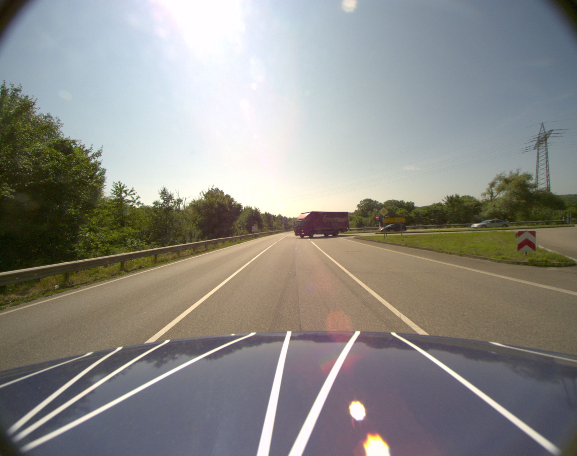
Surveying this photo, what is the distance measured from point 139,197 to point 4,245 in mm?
14756

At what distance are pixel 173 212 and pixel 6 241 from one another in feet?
54.4

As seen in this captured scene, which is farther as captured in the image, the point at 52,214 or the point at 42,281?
the point at 52,214

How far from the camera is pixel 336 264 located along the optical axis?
8823mm

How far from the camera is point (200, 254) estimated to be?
44.1 ft

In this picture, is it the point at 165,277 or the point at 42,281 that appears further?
the point at 165,277

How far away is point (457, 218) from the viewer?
156ft

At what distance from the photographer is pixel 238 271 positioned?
803 centimetres

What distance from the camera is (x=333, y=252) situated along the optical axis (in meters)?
13.0

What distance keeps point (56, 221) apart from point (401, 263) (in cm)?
1409

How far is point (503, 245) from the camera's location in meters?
12.3

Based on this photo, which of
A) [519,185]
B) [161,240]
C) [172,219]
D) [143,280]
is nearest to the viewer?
[143,280]

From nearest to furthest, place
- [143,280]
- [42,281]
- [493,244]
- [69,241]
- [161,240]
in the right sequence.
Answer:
1. [42,281]
2. [143,280]
3. [69,241]
4. [493,244]
5. [161,240]

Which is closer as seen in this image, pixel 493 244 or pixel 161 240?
pixel 493 244

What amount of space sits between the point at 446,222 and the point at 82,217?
198 ft

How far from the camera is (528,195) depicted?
42.8 meters

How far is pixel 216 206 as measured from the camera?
96.5ft

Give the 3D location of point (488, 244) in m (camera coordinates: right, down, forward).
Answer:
(12.25, 0.88, 12.45)

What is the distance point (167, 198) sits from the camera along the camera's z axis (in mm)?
23335

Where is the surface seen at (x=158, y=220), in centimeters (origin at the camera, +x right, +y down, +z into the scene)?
(-1510, -115, 2325)

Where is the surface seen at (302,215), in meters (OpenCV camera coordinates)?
(1.86, -2.13, 29.73)

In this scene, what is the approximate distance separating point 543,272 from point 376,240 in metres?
11.7

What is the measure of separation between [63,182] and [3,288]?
5.59m
